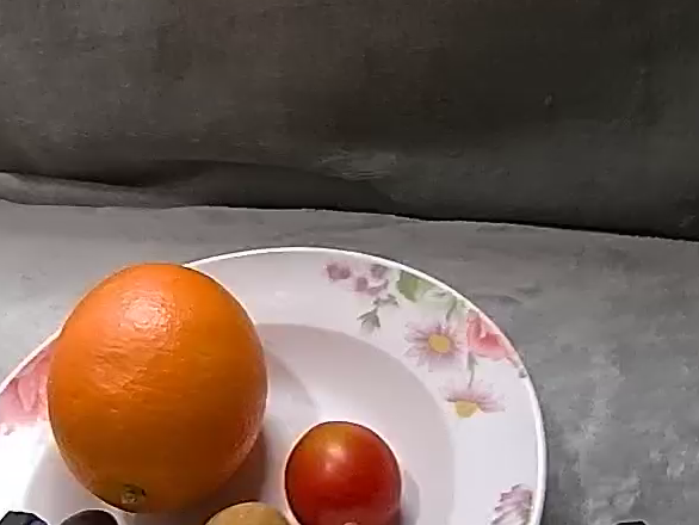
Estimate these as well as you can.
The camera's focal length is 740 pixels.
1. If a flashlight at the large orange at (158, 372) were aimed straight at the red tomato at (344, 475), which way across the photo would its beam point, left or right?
right
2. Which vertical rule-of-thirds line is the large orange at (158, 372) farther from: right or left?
right
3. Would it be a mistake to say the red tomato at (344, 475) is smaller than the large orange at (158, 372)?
no
